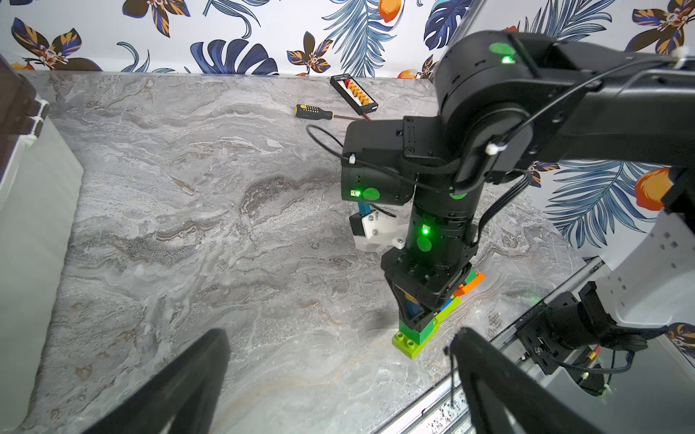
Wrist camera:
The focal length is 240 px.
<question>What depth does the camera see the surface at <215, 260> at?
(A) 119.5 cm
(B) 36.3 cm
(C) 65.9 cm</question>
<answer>B</answer>
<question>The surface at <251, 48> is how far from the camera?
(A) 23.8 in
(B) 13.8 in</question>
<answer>A</answer>
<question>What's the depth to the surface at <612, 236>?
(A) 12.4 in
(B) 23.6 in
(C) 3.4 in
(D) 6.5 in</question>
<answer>B</answer>
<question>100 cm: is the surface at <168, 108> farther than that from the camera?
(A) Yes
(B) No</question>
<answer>B</answer>
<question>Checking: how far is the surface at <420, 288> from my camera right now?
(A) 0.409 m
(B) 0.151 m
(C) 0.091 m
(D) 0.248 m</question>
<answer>D</answer>
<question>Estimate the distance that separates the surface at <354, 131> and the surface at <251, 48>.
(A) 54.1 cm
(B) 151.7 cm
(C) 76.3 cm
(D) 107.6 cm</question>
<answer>A</answer>
